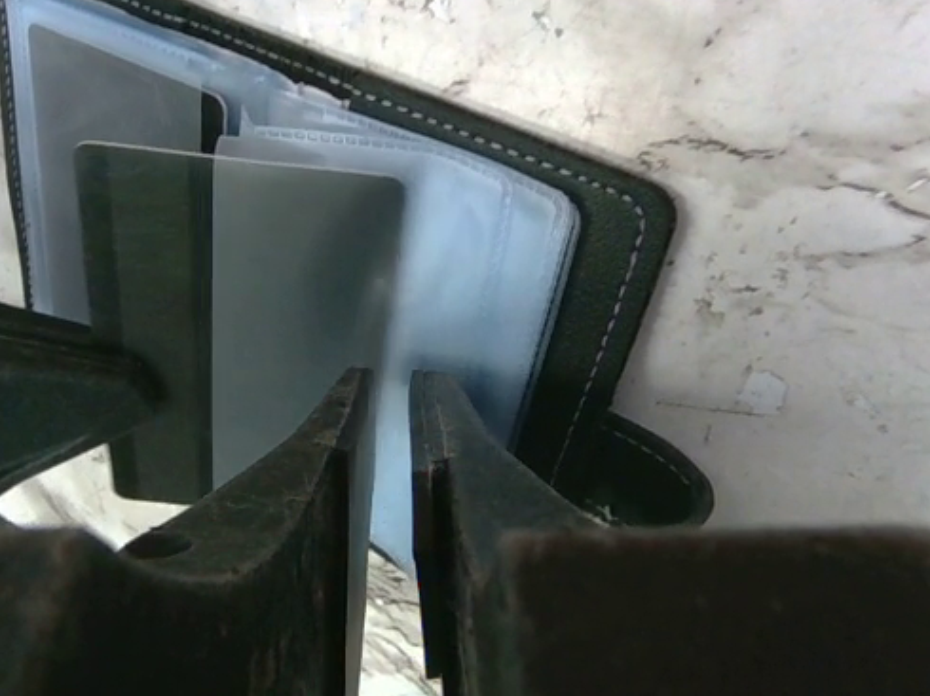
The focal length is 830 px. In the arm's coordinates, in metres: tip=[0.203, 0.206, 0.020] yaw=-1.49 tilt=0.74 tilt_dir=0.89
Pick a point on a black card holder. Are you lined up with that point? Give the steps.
Black card holder: pixel (610, 260)
Where the gripper would land if lowered straight down: (431, 361)
Gap right in the picture ≈ 0.035 m
Gap up in the picture ≈ 0.029 m
Picture right, in the arm's axes = (cos(yaw), sin(yaw)) = (cos(-1.49), sin(-1.49)) = (0.081, -0.997)
Picture up, in the arm's axes = (-sin(yaw), cos(yaw)) = (0.997, 0.081)
Move = gap right * picture right + gap up * picture up = 0.035 * (0.081, -0.997) + 0.029 * (0.997, 0.081) = (0.032, -0.033) m
Target = tip + move = (0.203, 0.206) + (0.032, -0.033) = (0.235, 0.173) m
Length of the move = sqrt(0.032^2 + (-0.033)^2) = 0.046 m
Lined up (within 0.02 m)? 0.046 >= 0.02, so no
